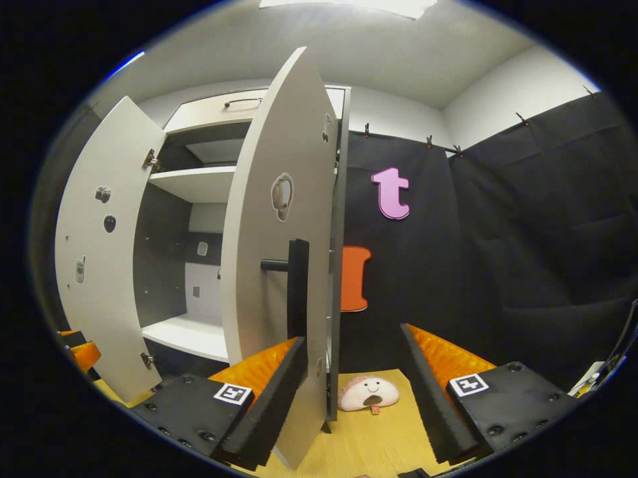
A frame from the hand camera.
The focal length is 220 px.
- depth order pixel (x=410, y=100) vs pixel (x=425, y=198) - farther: Pixel (x=410, y=100)
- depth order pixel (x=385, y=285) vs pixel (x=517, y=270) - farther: Pixel (x=385, y=285)
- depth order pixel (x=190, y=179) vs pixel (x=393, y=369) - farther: Pixel (x=393, y=369)
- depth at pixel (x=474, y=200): 83.3 cm
